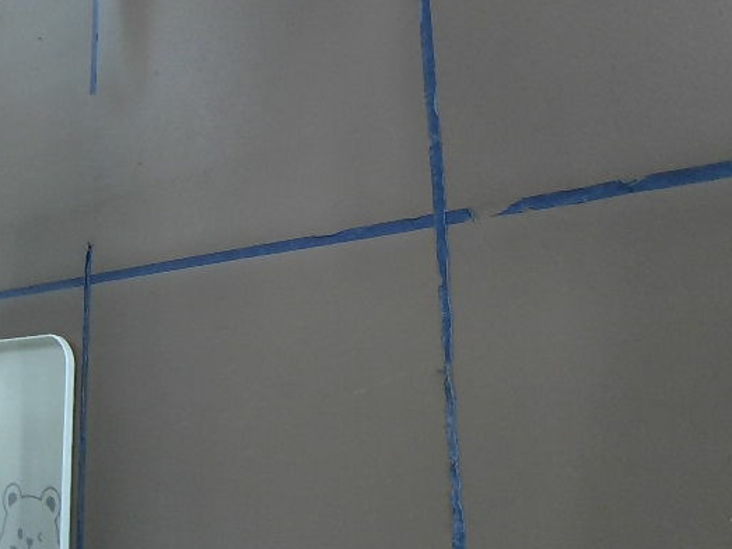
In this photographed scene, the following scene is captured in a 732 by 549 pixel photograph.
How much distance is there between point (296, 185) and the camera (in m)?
0.542

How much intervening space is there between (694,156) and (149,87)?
1.665 ft

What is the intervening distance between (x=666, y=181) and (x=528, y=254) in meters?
0.094

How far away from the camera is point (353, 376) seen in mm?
492

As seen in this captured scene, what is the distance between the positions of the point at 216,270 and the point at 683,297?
375 mm

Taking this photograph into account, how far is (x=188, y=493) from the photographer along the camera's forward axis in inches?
22.18

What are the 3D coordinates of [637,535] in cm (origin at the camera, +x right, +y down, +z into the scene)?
(15.9, 15.3, 38.3)

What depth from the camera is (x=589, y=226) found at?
417 millimetres

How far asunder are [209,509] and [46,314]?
30.2cm

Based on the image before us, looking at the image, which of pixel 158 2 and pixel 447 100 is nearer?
pixel 447 100

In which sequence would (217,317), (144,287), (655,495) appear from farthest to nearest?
(144,287) → (217,317) → (655,495)

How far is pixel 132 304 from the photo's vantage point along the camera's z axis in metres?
0.629

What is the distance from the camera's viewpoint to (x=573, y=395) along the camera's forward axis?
0.410m

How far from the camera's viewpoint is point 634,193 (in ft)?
1.330

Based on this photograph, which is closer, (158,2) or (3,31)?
(158,2)

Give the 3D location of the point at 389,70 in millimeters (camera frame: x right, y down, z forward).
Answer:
(19, -160, 509)

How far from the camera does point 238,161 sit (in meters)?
0.579

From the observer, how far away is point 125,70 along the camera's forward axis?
677 mm

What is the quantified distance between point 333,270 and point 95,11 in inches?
17.67

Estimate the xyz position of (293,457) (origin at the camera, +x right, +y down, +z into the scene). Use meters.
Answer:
(-0.058, 0.145, 0.512)

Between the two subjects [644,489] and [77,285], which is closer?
[644,489]

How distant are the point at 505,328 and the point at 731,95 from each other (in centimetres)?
19.4

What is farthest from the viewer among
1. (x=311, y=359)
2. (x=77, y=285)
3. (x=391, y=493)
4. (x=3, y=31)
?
(x=3, y=31)
